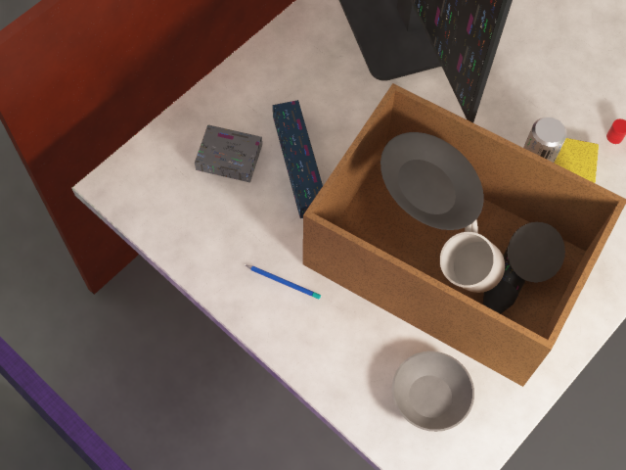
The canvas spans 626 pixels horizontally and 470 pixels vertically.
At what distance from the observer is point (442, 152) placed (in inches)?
54.95

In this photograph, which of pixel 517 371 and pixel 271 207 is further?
pixel 271 207

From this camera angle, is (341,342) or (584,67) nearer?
(341,342)

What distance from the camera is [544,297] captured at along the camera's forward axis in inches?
56.64

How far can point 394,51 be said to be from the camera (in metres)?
1.63

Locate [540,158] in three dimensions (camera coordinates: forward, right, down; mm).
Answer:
(1353, 329, -111)

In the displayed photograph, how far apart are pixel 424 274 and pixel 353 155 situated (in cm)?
21.3

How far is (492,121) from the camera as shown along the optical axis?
1.58 metres

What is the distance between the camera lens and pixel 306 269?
1.46 m

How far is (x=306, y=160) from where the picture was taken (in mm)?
1498

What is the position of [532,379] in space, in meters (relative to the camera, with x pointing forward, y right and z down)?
(1.384, 0.325, 0.213)

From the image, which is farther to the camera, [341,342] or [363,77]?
[363,77]

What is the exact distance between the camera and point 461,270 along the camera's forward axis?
4.630 ft

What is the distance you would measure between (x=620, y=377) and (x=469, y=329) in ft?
2.91

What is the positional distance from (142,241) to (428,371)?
1.600ft

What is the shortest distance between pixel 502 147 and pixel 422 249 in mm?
210

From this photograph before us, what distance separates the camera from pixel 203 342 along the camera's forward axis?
2075 mm
